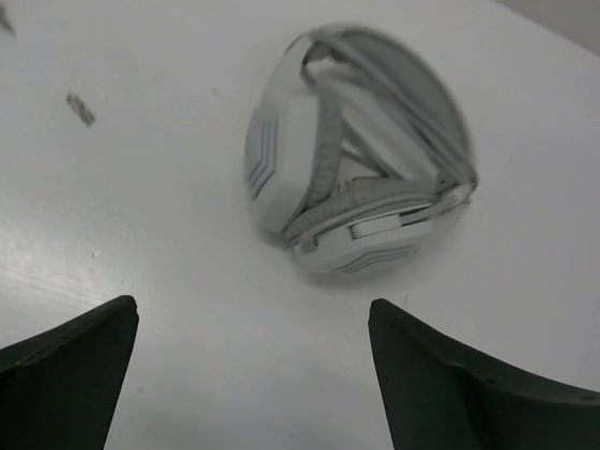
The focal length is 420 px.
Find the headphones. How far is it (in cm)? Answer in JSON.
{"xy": [363, 223], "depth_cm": 27.0}
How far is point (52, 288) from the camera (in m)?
0.314
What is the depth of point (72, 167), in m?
0.333
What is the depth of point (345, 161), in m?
0.376
